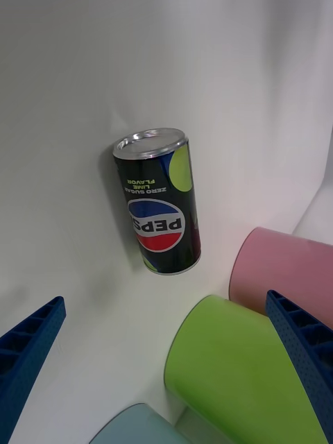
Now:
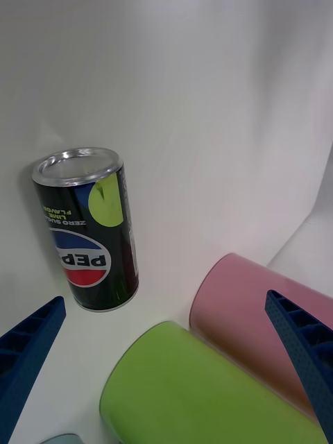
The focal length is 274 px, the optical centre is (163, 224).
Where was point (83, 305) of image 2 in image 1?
[156, 270]
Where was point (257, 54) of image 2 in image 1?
[267, 34]
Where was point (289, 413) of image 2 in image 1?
out of view
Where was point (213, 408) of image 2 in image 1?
[273, 360]
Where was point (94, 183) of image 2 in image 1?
[173, 152]
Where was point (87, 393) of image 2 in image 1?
[153, 364]
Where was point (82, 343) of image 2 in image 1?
[148, 315]
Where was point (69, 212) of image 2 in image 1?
[153, 181]
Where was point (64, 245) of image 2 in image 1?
[145, 213]
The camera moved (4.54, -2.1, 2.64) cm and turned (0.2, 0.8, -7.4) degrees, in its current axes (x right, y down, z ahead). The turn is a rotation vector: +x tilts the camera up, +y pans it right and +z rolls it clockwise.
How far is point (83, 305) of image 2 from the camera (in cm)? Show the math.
Match in image 1: (156, 270)
Lens distortion: small
With the camera's turn undone = (156, 270) rotated by (-0.2, -0.8, 7.4) degrees = (146, 269)
Parallax in x = 146 - 83 = 63 px
Pixels from centre = 146 - 163 = -17 px
Depth = (focal length × move right - pixels from centre × move ahead) / parallax = (274 × 4.54 - (-17) × 2.64) / 63 = (1243.96 - (-44.88)) / 63 = 1288.84 / 63 = 20.5 cm
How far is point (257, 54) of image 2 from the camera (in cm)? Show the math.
Match in image 1: (267, 34)
Lens distortion: too large to triangulate
Depth by eye ≈ 30.2 cm
